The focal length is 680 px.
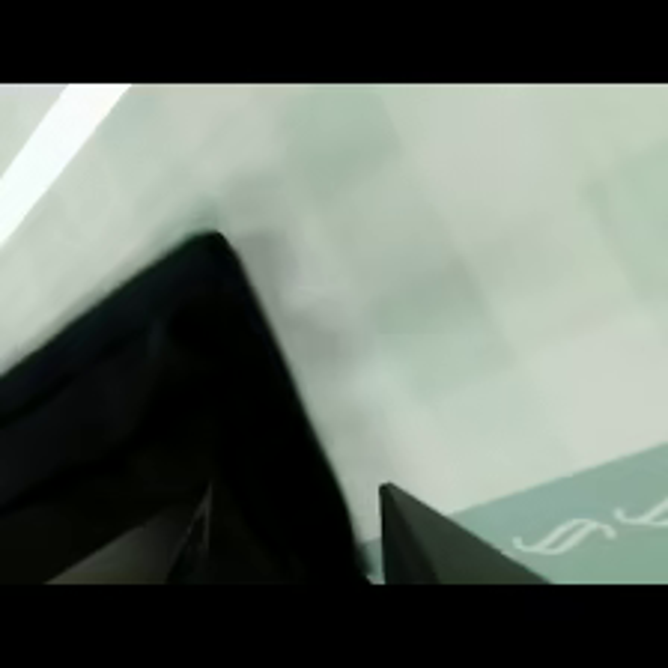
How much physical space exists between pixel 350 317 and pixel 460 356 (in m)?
0.05

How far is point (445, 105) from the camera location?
0.23m

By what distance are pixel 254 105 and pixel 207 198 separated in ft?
0.15

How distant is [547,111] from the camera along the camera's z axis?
8.42 inches

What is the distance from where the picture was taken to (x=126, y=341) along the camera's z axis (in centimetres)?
33.1

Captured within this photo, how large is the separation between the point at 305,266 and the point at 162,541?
158 millimetres

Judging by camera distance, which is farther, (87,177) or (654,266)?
(87,177)

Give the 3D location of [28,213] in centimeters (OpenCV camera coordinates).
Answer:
(-14.1, -8.5, 37.0)

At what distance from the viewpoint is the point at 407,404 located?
0.873 feet

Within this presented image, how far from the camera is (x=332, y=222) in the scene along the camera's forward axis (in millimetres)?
270

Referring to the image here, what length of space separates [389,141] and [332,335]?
78 mm

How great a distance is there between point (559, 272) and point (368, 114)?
0.295ft

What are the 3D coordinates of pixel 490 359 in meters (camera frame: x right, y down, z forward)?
(0.071, -0.004, 0.243)

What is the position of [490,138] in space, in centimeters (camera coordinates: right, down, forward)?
(6.6, -7.7, 22.6)

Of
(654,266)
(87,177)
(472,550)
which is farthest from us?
(87,177)

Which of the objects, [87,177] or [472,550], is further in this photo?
[87,177]

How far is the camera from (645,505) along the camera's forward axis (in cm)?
22.4

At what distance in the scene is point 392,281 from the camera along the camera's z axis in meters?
0.26

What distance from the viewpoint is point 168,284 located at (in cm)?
31.1

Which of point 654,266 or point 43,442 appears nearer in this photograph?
point 654,266

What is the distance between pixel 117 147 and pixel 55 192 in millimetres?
53

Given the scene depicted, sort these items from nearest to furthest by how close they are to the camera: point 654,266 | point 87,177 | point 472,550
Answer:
point 472,550
point 654,266
point 87,177

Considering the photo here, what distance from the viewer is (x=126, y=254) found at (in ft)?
1.10
